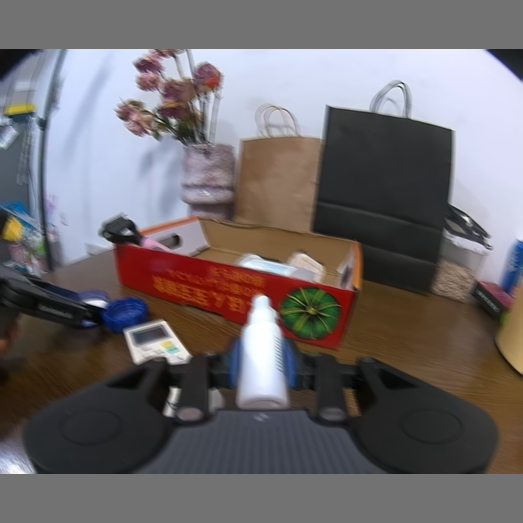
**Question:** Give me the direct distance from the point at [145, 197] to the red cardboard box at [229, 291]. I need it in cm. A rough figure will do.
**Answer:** 71 cm

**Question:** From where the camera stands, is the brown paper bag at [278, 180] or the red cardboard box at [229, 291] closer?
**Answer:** The red cardboard box

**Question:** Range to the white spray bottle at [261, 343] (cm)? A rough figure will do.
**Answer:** 12 cm

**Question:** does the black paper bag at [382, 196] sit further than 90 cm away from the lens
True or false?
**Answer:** False

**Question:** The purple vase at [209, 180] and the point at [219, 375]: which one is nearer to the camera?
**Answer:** The point at [219, 375]

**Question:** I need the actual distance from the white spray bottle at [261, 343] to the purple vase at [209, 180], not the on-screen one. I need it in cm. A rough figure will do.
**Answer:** 48 cm

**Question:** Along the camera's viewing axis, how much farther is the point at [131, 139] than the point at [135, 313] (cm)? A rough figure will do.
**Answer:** 46 cm

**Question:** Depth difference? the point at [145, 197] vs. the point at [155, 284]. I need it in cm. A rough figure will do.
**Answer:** 46 cm

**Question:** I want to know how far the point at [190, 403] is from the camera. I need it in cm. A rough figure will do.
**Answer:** 6 cm

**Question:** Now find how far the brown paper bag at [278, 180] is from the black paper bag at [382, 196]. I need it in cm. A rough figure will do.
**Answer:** 22 cm

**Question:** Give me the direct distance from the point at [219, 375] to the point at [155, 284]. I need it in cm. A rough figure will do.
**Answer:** 24 cm

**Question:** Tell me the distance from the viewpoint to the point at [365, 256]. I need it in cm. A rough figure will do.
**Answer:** 41 cm

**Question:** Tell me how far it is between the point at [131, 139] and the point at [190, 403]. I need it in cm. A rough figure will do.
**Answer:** 98 cm

